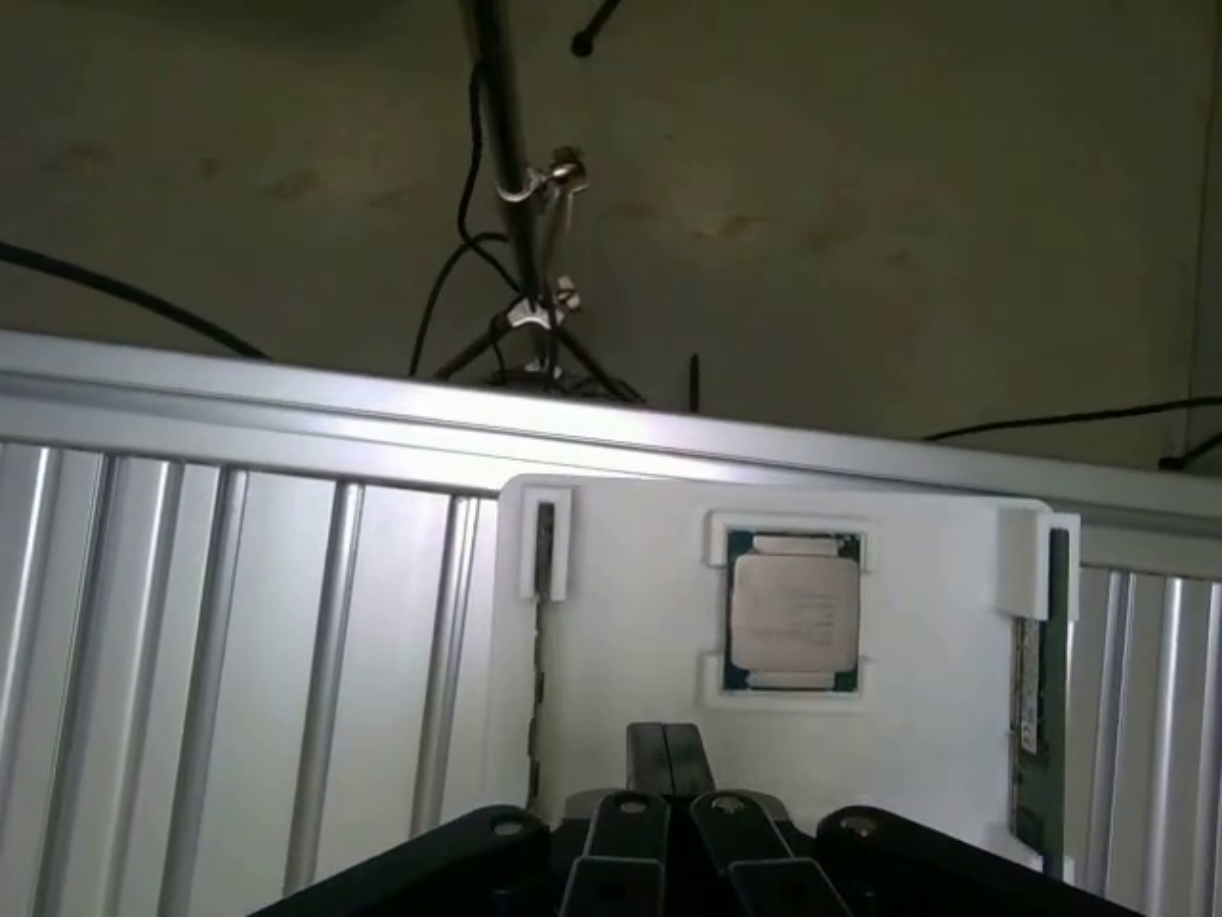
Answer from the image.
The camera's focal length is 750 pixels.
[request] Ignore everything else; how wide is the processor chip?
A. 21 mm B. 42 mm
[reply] B.
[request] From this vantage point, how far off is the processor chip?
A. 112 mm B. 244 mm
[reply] B.
